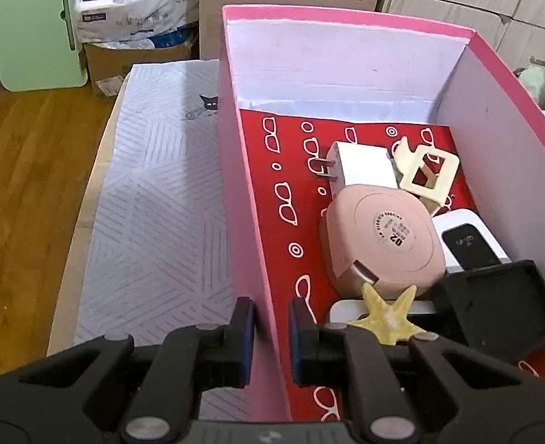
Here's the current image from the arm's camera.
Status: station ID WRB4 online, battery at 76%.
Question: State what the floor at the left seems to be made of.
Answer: Wood, or a wood-look laminate

Question: How far is point (26, 322) away from the spot at (32, 12)? Use a full sentence.
Answer: A straight line from point (26, 322) to the spot at (32, 12) would be 99.6 centimeters long.

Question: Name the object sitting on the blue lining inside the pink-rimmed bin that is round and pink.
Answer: The lining is red, not blue; a rounded pink block-like object sits on it.

Question: Please tell me the depth of the spot at (133, 4) as seen from the camera. Use a full sentence.
Answer: The spot at (133, 4) sits 101.4 centimeters from the camera.

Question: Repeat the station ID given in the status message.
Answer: WRB4

Question: Could you estimate how far point (319, 373) is from the camera? Use a full sentence.
Answer: From where the picture was taken, point (319, 373) is about 9.7 centimeters away.

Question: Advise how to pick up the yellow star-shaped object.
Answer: Grip it gently across its central body rather than by one of its points.

Question: I need to know if the spot at (32, 12) is closer than 200 centimeters to the camera. Reply YES or NO.
Answer: YES

